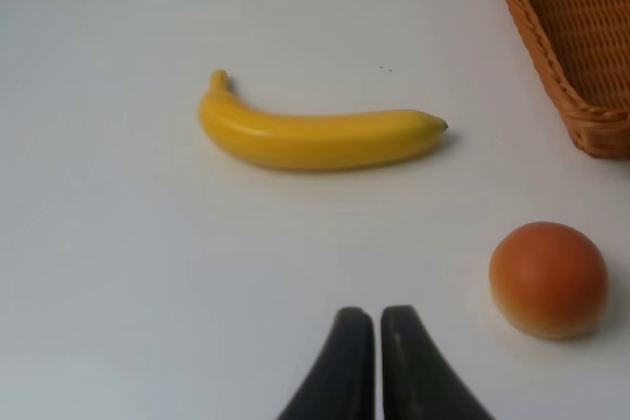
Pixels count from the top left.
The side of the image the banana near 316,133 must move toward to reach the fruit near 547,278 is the right.
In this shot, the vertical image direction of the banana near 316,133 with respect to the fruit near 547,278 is up.
